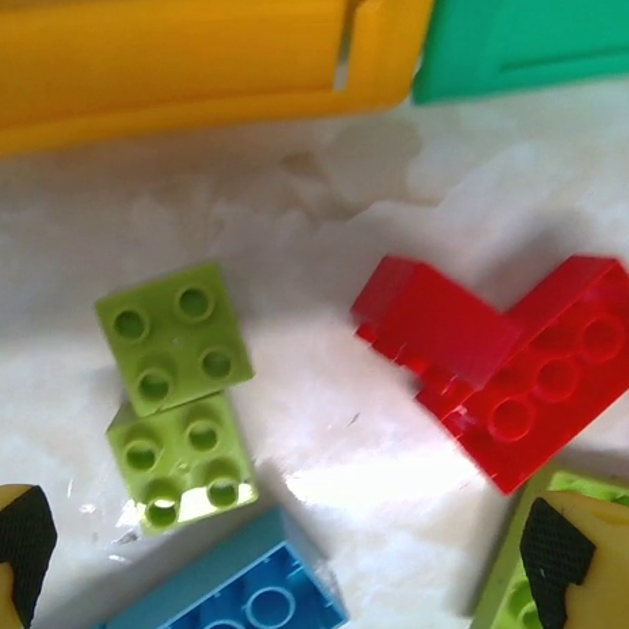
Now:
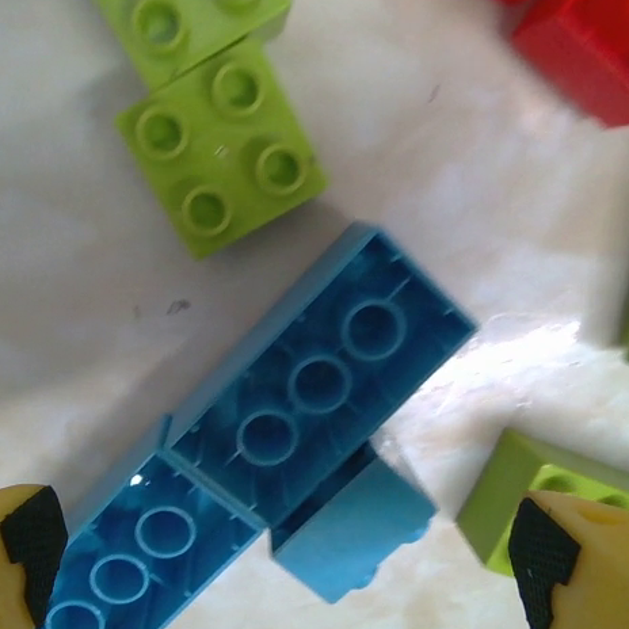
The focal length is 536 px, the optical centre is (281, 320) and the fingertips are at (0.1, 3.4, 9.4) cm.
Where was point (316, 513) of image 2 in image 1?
out of view
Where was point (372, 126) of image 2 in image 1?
[303, 434]
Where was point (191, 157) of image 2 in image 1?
[160, 469]
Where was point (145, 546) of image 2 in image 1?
out of view
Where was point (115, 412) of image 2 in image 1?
[58, 609]
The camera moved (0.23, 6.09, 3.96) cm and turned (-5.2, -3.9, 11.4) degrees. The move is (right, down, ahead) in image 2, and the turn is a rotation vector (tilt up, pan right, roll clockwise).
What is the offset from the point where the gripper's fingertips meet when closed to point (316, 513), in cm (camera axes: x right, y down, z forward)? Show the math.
Same point in image 1: out of view, so can't triangulate
Estimated depth ≈ 11.4 cm
Right of the camera = (x − centre x) × depth ÷ focal length = (316 − 281) × 11.4 ÷ 536 = 0.7 cm
Down from the camera = (y − centre y) × depth ÷ focal length = (513 − 320) × 11.4 ÷ 536 = 4.1 cm
From the fingertips = (right, down, depth) − fingertips = (0.7, 4.1, 11.4) − (0.1, 3.4, 9.4) = (0.6, 0.7, 2.0) cm
Between the fingers? no
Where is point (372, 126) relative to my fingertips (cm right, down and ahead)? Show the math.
Same point in image 1: (303, 434)
Lens distortion: small
Corrected for the turn = (303, 434) rotated by (5.2, 3.9, -11.4) degrees = (356, 375)
Disparity in y = 375 − 126 = 249 px
Pixels from centre = 375 − 320 = 55 px
Depth = (focal length × move down − pixels from centre × move ahead) ÷ disparity = (536 × 6.09 − 55 × 3.96) ÷ 249 = (3264.24 − 217.8) ÷ 249 = 3046.44 ÷ 249 = 12.2 cm
Right of the camera = (x − centre x) × depth ÷ focal length = (372 − 281) × 12.2 ÷ 536 = 2.1 cm
Down from the camera = (y − centre y) × depth ÷ focal length = (126 − 320) × 12.2 ÷ 536 = -4.4 cm
From the fingertips = (right, down, depth) − fingertips = (2.1, -4.4, 12.2) − (0.1, 3.4, 9.4) = (2.0, -7.8, 2.8) cm
Between the fingers? no
